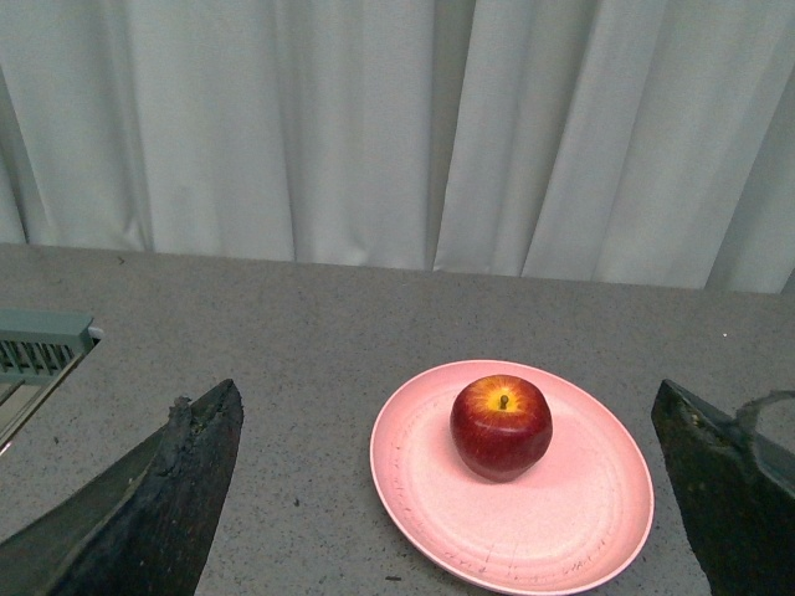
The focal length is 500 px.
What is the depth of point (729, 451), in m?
0.078
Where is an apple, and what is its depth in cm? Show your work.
Location: (501, 416)
Endpoints: (478, 379), (524, 471)
Size in pixels = √((524 − 478)² + (471 − 379)²) = 103 px
Physical size ≈ 7.8 cm
Depth = focal length × physical size / size in pixels = 500 × 7.8 / 103 = 37.9 cm
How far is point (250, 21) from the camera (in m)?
0.547
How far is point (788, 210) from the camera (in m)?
0.647
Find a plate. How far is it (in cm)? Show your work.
Location: (559, 530)
Endpoints: (380, 412), (643, 544)
Size in pixels = √((643 − 380)² + (544 − 412)²) = 294 px
Physical size ≈ 22.0 cm
Depth = focal length × physical size / size in pixels = 500 × 22.0 / 294 = 37.4 cm
